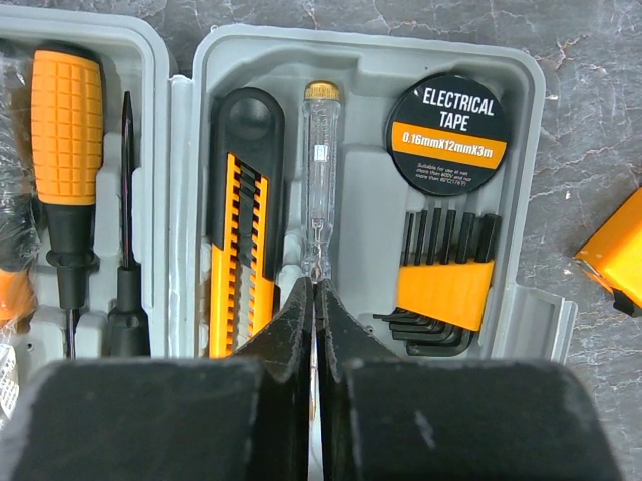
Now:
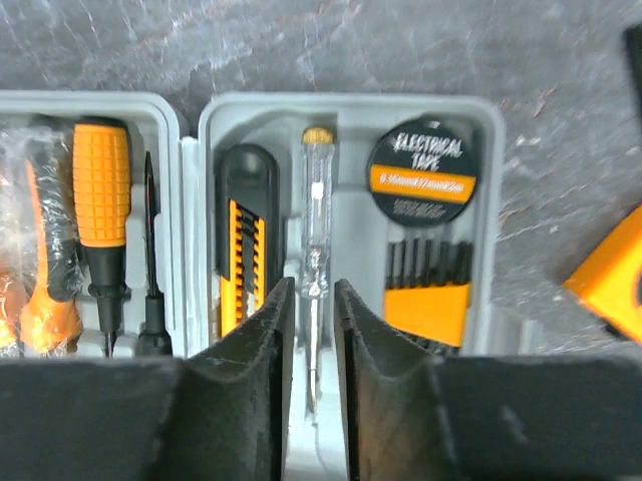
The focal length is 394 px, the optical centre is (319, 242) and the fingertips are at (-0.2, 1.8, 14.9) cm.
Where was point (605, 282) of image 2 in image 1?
[625, 252]
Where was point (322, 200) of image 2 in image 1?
[325, 166]
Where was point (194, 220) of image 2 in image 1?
[182, 178]
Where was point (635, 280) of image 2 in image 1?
out of view
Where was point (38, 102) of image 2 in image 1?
out of view
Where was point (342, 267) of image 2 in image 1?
[353, 239]
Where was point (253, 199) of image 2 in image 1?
[255, 155]
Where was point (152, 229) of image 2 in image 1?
[130, 187]
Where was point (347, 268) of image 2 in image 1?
[359, 240]
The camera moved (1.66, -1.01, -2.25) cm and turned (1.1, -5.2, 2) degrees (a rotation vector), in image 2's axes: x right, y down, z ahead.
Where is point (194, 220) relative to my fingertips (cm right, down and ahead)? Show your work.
Same point in image 1: (182, 178)
Lens distortion: small
Without the rotation = (182, 178) rotated by (-1.1, 5.2, -2) degrees = (219, 191)
Disparity in y = 191 - 220 = -29 px
Pixels from centre = 191 - 242 = -51 px
Depth = (focal length * move down - pixels from centre * move ahead) / disparity = (394 * (-1.01) - (-51) * (-2.25)) / (-29) = (-397.94 - 114.75) / (-29) = -512.69 / (-29) = 17.7 cm
Right of the camera = (x - centre x) * depth / focal length = (194 - 319) * 17.7 / 394 = -5.6 cm
Down from the camera = (y - centre y) * depth / focal length = (220 - 242) * 17.7 / 394 = -1.0 cm
Offset = (right, down, depth) - fingertips = (-5.6, -1.0, 17.7) - (-0.2, 1.8, 14.9) = (-5.4, -2.8, 2.8) cm
Between the fingers? no
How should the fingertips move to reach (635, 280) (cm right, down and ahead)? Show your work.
Same point in image 1: out of view, so can't triangulate
Estimated depth ~ 15.8 cm
Right of the camera = (x - centre x) * depth / focal length = (635 - 319) * 15.8 / 394 = 12.7 cm
Down from the camera = (y - centre y) * depth / focal length = (280 - 242) * 15.8 / 394 = 1.5 cm
Offset = (right, down, depth) - fingertips = (12.7, 1.5, 15.8) - (-0.2, 1.8, 14.9) = (12.9, -0.3, 0.9) cm
Between the fingers? no
